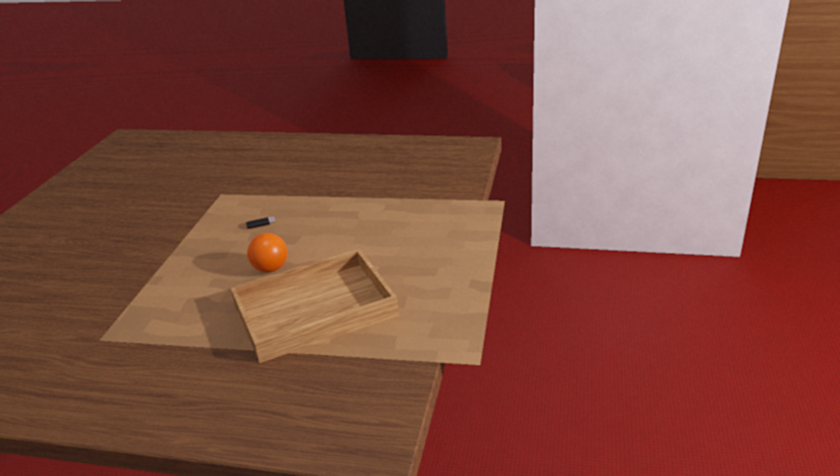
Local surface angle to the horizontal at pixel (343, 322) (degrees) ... 90°
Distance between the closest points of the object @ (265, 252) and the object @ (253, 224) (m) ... 0.103 m
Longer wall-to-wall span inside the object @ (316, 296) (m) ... 0.175 m
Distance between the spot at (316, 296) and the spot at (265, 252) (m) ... 0.100 m
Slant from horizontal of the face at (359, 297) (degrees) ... 0°
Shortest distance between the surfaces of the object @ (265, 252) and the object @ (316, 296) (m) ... 0.032 m
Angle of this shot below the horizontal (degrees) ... 31°
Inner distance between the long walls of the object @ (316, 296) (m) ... 0.124 m
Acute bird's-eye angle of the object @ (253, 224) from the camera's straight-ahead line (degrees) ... 74°
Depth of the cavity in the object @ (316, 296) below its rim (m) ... 0.024 m
